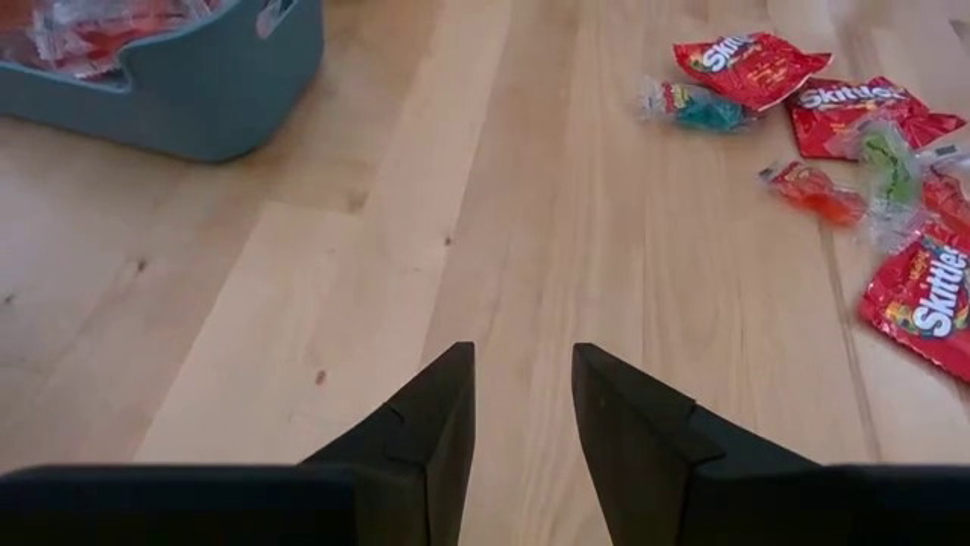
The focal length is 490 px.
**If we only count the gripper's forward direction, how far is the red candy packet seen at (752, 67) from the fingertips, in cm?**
That'd be 22.2 cm.

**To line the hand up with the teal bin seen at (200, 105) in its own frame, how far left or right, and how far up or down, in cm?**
The in-plane displacement from the gripper axis to the teal bin seen at (200, 105) amounts to 13.7 cm left and 5.4 cm up.

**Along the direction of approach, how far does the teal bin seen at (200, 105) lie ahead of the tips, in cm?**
That'd be 12.9 cm.

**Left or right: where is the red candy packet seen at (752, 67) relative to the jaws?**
Right, that's it.

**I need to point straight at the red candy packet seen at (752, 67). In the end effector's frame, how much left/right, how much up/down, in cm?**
The alignment correction needed for the red candy packet seen at (752, 67) in the tool frame is 14.7 cm right and 7.4 cm up.

